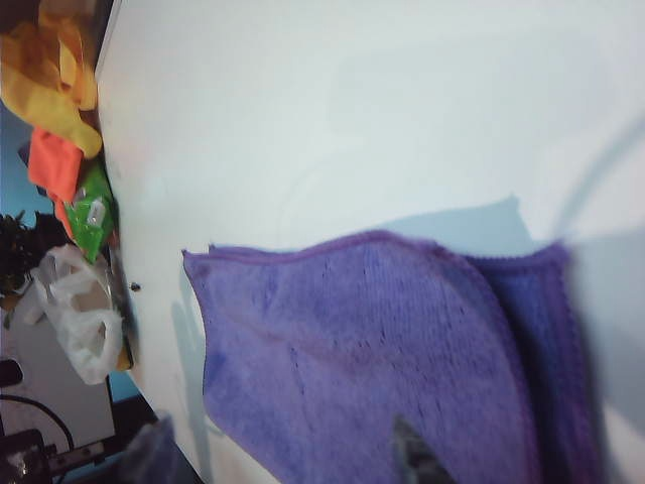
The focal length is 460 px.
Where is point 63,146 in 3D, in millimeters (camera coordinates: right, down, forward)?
(-432, -154, 754)

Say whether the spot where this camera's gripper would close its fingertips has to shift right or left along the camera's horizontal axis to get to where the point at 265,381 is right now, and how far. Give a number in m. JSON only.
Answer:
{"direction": "left", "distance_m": 0.030}

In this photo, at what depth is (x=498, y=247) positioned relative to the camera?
0.437 feet

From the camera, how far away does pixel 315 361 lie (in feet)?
0.736

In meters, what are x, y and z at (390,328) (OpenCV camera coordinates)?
(0.023, 0.032, 0.170)

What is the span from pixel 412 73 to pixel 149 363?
0.720 metres

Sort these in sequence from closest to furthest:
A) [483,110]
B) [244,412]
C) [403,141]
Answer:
[483,110] → [403,141] → [244,412]

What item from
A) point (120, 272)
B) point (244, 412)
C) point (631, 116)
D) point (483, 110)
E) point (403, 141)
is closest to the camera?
point (631, 116)

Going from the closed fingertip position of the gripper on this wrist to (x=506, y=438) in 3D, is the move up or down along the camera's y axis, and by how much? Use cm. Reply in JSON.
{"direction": "down", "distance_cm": 2.1}

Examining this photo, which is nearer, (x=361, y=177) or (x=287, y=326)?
(x=361, y=177)

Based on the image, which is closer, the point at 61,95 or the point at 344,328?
the point at 344,328

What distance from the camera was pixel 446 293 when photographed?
0.476 ft

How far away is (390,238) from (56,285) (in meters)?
0.767

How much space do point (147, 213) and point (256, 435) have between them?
1.132ft

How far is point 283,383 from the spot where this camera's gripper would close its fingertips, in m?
0.173

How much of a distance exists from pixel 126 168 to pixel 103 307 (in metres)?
0.290

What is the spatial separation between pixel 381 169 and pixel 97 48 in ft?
2.100

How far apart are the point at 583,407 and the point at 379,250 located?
0.081 m

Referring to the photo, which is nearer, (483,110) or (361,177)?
(483,110)

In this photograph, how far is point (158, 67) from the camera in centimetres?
39.8

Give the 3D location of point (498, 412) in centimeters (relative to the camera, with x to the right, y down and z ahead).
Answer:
(5.1, 5.1, 13.8)

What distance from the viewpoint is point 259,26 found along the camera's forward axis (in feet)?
0.756

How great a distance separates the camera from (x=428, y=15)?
0.139m

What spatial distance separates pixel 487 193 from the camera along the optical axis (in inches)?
5.24

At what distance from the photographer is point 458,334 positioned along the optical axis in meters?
0.144

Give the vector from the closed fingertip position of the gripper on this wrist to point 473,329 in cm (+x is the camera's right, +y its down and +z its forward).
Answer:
(5.3, -1.0, 4.3)

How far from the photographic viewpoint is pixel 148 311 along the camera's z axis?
2.189 ft
